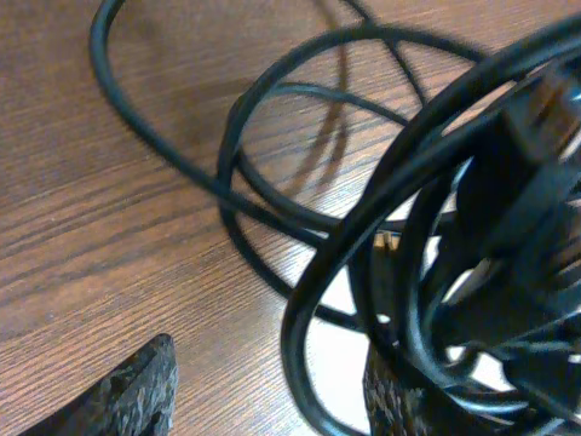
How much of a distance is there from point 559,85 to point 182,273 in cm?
14.4

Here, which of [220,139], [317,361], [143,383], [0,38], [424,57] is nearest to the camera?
[143,383]

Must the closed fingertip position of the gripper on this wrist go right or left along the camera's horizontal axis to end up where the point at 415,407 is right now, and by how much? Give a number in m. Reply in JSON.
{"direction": "right", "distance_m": 0.025}

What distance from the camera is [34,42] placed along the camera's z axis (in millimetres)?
140

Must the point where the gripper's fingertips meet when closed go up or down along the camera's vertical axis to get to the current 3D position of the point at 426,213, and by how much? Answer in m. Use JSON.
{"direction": "up", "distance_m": 0.035}

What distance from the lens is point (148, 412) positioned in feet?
0.233

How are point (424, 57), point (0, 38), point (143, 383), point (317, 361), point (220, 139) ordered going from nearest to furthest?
1. point (143, 383)
2. point (0, 38)
3. point (220, 139)
4. point (317, 361)
5. point (424, 57)

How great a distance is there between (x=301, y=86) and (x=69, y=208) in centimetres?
12.1

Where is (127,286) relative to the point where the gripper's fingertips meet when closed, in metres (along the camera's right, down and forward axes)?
(-0.062, -0.006, 0.062)

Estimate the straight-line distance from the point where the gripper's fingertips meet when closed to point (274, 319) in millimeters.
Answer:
100

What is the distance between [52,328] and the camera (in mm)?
143

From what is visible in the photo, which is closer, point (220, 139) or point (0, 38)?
point (0, 38)

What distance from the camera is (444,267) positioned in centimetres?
9.2

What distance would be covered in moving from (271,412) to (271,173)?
0.386 ft

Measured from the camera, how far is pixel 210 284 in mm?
176

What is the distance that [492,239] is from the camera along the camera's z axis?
8.2 centimetres

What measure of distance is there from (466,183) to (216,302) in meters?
0.125

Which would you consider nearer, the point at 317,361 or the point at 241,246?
the point at 241,246

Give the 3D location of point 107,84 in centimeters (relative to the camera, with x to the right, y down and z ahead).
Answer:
(-7.2, -5.3, 15.2)

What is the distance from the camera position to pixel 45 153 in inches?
5.58

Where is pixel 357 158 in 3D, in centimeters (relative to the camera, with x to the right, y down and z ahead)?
(3.7, -3.3, 22.0)

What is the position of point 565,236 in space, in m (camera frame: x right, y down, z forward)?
(0.054, 0.004, 0.078)

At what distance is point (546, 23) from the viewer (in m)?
0.325

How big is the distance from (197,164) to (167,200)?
0.82 inches

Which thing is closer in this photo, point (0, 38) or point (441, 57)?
point (0, 38)

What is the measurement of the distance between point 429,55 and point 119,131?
0.195m

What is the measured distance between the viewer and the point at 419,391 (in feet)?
0.224
